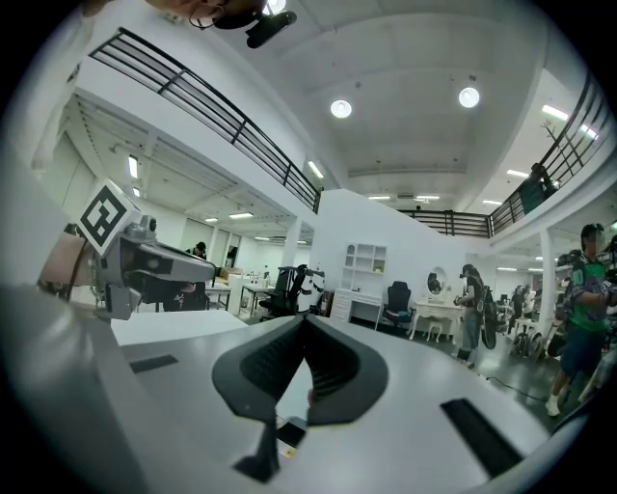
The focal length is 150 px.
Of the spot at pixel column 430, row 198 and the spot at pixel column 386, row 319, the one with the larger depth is the spot at pixel column 430, row 198.
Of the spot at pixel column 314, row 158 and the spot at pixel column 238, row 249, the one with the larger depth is the spot at pixel column 238, row 249.
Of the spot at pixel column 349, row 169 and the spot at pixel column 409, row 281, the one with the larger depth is the spot at pixel column 349, row 169.
